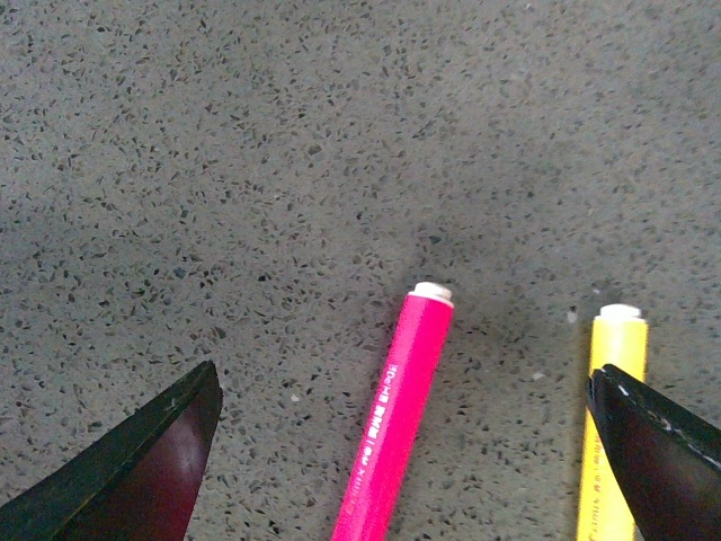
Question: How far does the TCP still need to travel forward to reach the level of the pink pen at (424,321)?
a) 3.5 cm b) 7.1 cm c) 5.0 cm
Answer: a)

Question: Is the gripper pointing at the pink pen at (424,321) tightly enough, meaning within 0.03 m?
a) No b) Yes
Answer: b)

